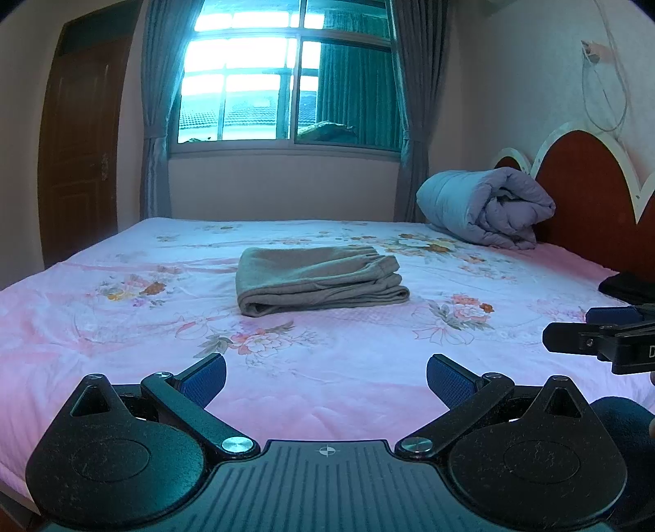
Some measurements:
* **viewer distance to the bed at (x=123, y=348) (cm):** 32.6
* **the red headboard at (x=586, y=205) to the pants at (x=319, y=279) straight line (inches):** 48.4
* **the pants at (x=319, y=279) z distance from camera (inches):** 19.7
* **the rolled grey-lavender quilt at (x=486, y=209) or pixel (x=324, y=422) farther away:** rolled grey-lavender quilt at (x=486, y=209)
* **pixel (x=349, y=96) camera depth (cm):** 194.4
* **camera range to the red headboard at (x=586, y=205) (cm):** 92.2
